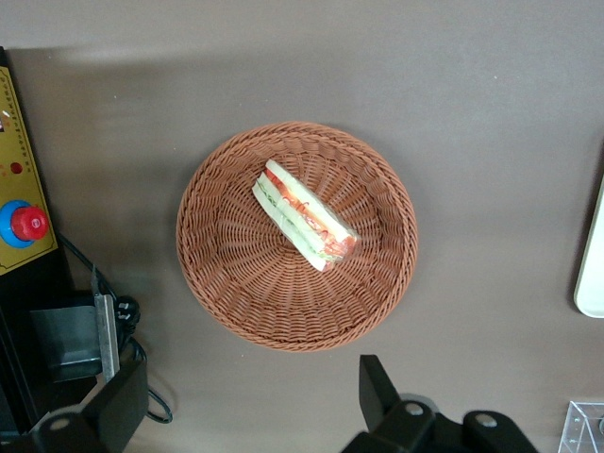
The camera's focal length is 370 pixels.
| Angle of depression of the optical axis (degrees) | 73° |
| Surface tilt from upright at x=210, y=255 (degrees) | 33° |
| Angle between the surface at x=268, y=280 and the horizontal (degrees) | 3° |
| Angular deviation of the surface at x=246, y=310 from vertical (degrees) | 33° |
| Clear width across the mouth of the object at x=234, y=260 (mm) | 271 millimeters |
